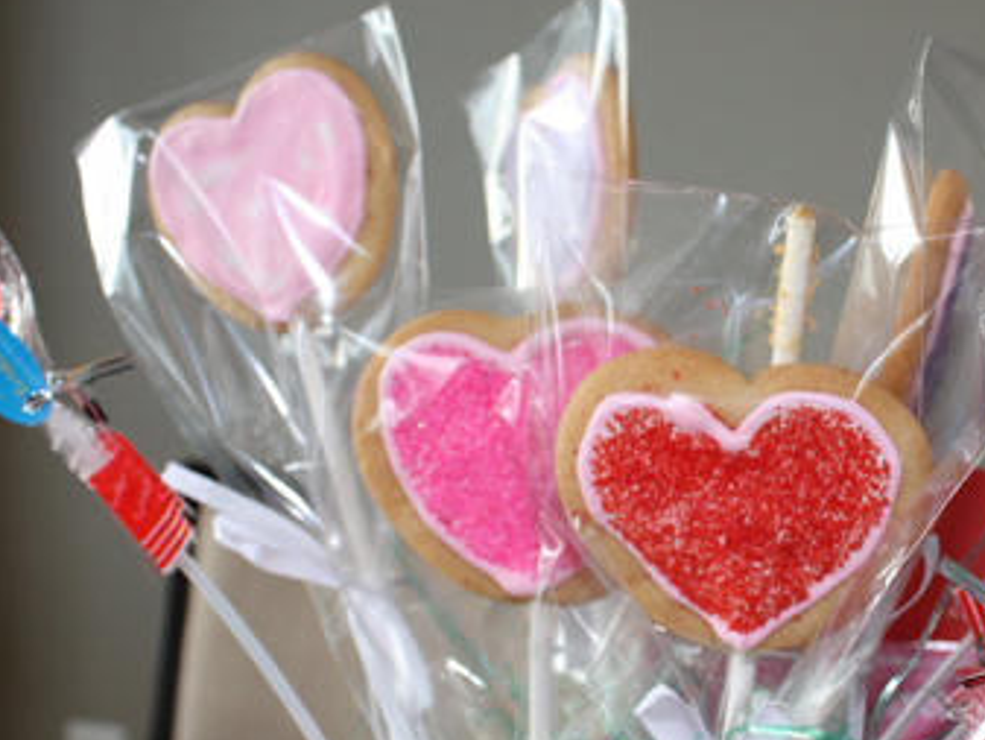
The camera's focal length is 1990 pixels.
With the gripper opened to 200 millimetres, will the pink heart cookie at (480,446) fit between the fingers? yes
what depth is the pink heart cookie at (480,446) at Maybe 478 millimetres.
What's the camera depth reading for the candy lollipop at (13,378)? About 472 millimetres.
